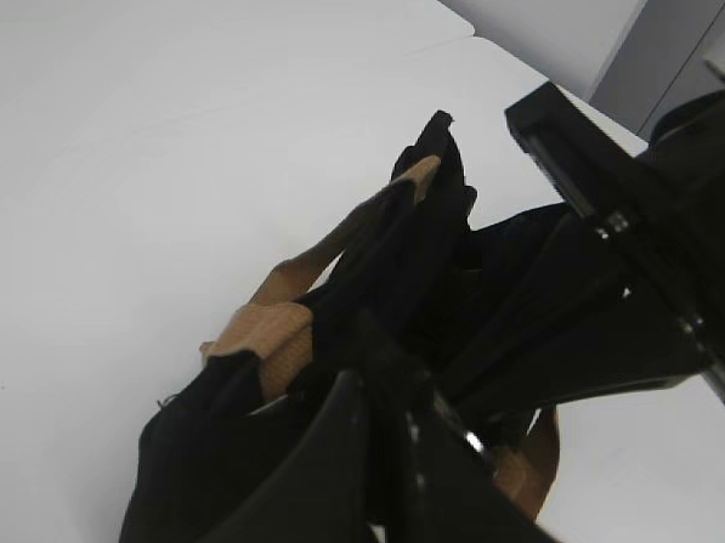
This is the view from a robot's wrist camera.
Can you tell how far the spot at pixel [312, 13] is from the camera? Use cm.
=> 78.0 cm.
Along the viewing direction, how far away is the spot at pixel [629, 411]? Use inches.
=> 17.6 in.
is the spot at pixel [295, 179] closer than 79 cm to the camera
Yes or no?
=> Yes.
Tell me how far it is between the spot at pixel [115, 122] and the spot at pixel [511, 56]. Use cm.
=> 51.0 cm.
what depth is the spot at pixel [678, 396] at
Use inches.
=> 18.2 in.
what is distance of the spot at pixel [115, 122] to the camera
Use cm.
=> 56.7 cm.
